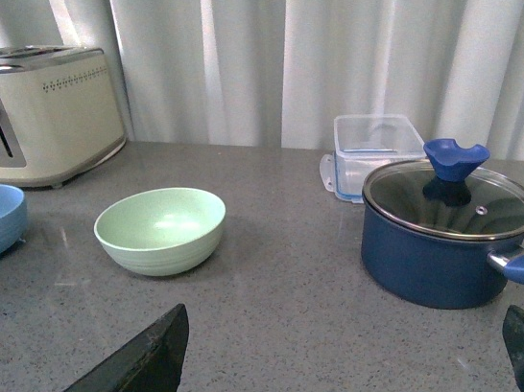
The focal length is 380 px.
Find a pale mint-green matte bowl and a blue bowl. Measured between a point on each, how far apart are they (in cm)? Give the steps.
Pale mint-green matte bowl: at (158, 231), depth ≈ 46.4 cm
Blue bowl: at (13, 210), depth ≈ 42.9 cm
Gap across the image ≈ 15.4 cm
Depth gap = 46.4 - 42.9 = 3.5 cm
Straight-line distance = sqrt(gap across the image^2 + depth gap^2) = sqrt(15.4^2 + 3.5^2) = 15.8 cm
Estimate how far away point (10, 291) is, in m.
0.389
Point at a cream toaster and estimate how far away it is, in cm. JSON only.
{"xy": [60, 121], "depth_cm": 57.8}
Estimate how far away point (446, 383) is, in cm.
29.8
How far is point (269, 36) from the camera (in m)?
0.690
